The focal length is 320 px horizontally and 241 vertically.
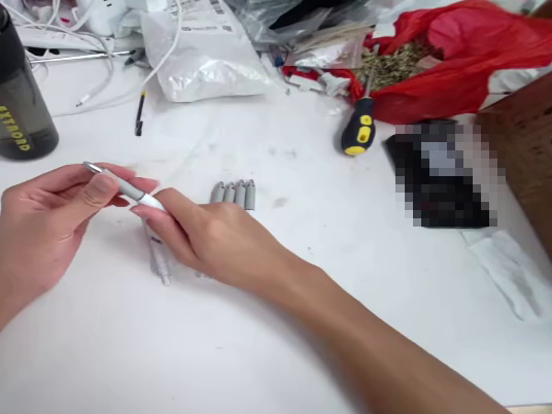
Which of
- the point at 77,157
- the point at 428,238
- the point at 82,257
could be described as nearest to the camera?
the point at 82,257

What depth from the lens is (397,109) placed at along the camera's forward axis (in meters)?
0.50

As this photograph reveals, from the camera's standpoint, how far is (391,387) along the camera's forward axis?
0.891 feet

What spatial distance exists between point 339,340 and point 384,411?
0.257ft

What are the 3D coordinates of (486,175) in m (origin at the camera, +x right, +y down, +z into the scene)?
(0.235, -0.047, 0.508)

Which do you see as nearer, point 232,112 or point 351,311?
point 351,311

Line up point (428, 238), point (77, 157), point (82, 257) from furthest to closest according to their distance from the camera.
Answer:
1. point (428, 238)
2. point (77, 157)
3. point (82, 257)

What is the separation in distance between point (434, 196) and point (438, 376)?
257mm

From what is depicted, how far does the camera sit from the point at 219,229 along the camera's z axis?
23.3 cm

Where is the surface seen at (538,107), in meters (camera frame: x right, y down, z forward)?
(0.279, -0.148, 0.511)

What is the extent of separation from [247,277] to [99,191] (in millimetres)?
139

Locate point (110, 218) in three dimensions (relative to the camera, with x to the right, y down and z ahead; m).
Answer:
(-0.168, 0.015, 0.302)

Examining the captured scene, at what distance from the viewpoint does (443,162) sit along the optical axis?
0.47m

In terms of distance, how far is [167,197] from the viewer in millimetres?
239

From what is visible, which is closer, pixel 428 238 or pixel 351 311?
pixel 351 311

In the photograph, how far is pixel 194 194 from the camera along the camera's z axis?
355 mm

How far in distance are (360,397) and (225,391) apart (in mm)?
108

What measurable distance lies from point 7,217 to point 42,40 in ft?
1.30

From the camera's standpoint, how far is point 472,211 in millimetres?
490

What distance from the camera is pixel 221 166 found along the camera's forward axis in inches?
15.33

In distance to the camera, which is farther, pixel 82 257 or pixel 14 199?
pixel 82 257

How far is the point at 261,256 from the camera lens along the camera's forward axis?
0.26 meters

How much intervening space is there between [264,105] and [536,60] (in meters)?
0.26
